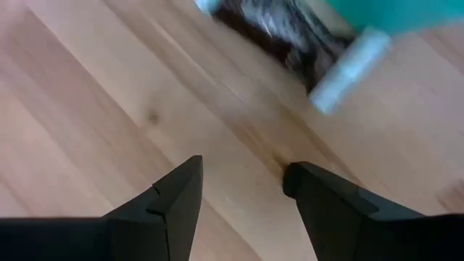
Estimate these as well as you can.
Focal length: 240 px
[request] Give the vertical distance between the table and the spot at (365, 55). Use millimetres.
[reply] Roughly 15 mm.
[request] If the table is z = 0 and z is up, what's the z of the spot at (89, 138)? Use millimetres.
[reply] Roughly 0 mm.
